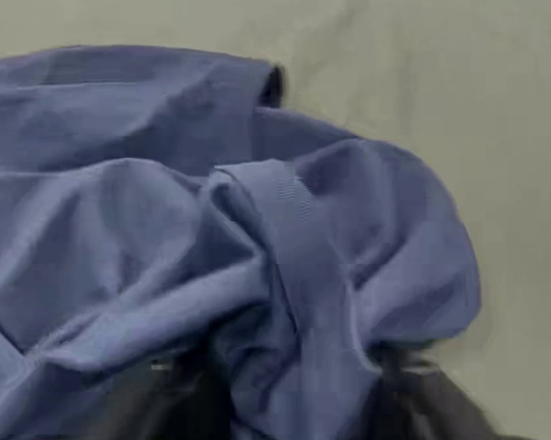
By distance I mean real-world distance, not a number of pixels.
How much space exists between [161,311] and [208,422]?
31mm

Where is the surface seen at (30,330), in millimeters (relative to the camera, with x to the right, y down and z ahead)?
(-81, 39, 107)

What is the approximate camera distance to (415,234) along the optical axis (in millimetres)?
118

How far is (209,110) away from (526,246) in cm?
15.3

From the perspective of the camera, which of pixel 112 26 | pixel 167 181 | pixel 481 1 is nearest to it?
pixel 167 181

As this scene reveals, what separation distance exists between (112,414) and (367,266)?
7.9 cm

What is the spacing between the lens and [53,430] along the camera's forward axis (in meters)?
0.085

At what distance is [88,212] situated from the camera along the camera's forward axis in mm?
125

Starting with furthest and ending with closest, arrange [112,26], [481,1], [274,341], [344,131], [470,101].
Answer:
[481,1]
[112,26]
[470,101]
[344,131]
[274,341]

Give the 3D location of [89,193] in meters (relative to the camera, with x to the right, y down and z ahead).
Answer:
(-0.068, -0.009, 0.127)

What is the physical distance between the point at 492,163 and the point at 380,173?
3.33 inches

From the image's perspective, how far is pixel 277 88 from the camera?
192 millimetres

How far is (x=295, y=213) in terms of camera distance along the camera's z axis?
103mm

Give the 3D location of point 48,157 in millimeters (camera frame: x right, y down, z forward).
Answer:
(-107, -27, 155)

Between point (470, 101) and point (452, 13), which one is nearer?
point (470, 101)

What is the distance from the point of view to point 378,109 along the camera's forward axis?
19.8cm

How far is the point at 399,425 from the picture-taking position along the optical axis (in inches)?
2.84

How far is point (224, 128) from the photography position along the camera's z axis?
161mm

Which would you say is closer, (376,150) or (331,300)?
(331,300)

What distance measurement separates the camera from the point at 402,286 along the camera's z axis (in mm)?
106

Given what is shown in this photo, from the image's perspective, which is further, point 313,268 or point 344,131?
point 344,131

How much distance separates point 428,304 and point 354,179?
0.051 meters

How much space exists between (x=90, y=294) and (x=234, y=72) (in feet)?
0.398
